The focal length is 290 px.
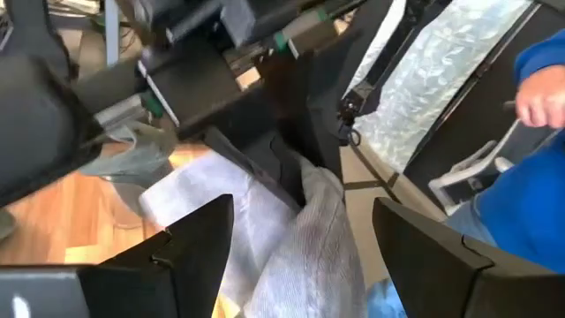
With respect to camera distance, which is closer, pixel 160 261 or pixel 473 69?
pixel 160 261

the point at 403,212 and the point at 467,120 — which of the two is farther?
the point at 467,120

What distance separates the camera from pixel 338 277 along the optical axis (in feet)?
0.314

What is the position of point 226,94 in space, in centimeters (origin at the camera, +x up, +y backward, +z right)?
(2.2, -9.3, -1.9)

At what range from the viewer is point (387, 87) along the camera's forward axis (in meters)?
2.401

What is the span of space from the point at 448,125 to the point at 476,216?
5.032 feet

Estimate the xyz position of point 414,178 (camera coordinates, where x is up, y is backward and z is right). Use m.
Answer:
(-0.137, -2.264, 1.031)

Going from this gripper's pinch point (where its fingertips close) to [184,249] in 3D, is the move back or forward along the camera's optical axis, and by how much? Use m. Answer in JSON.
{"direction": "back", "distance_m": 0.045}

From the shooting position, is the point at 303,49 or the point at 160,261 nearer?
the point at 160,261

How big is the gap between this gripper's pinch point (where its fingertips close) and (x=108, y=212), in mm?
406

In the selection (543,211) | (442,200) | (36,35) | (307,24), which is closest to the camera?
(307,24)

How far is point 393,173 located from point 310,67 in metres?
2.468

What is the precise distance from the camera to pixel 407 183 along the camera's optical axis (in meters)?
2.299

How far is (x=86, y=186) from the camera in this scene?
1.401ft

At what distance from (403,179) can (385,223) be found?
7.970ft

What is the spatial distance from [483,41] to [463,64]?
16.5 cm

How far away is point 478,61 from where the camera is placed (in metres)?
1.800

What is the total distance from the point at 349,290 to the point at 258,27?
0.092m

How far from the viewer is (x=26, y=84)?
0.068 meters

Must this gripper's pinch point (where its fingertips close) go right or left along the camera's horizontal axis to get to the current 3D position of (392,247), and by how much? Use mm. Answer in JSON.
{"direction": "right", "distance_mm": 25}

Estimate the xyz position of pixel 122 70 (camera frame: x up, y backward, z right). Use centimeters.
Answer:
(3.1, -9.5, -5.5)

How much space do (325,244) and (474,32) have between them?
7.358 feet

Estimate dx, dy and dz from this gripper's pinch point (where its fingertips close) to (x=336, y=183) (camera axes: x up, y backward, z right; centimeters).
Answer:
(1.0, -1.6, 1.3)

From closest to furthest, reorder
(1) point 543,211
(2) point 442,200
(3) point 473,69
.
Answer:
1. (1) point 543,211
2. (2) point 442,200
3. (3) point 473,69

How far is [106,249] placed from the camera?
1.222 feet

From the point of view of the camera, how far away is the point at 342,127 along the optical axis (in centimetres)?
72.8

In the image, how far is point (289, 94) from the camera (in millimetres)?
122
